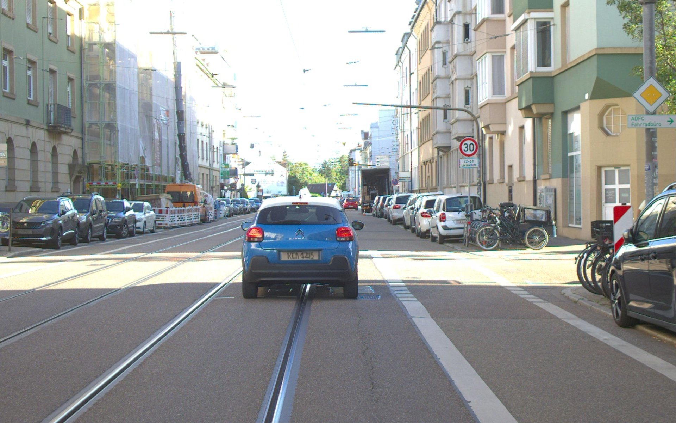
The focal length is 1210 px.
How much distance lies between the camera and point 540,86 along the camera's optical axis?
39.8m

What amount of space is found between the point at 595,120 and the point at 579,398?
85.6ft

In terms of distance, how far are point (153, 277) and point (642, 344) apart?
1230 centimetres

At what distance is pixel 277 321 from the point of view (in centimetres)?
1468

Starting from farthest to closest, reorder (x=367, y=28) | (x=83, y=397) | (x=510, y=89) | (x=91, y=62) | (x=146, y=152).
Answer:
1. (x=146, y=152)
2. (x=91, y=62)
3. (x=367, y=28)
4. (x=510, y=89)
5. (x=83, y=397)

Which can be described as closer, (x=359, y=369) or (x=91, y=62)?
(x=359, y=369)

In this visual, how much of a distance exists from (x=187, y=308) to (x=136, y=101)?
48.3m

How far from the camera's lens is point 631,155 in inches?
1306

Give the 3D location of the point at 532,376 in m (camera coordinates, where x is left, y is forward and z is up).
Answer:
(-1.69, 10.38, -1.45)

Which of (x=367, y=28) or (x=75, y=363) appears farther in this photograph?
(x=367, y=28)

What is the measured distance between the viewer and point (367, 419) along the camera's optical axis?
824 cm

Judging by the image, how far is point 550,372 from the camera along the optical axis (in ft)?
35.1

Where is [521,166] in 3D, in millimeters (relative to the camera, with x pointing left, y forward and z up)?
(-7671, 49723, 1683)

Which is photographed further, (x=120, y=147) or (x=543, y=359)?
(x=120, y=147)

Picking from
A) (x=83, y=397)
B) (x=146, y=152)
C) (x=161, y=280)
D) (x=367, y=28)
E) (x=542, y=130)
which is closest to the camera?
(x=83, y=397)

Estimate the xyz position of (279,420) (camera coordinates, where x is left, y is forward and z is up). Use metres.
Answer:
(0.40, 8.43, -1.47)

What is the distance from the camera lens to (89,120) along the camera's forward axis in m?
60.6

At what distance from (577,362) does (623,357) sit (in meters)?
0.66

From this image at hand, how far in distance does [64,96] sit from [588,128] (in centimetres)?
2840

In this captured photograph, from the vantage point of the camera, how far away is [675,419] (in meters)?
8.45

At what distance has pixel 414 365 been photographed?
10.9m

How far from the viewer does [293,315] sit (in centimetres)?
1541

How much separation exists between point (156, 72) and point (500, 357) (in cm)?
6747
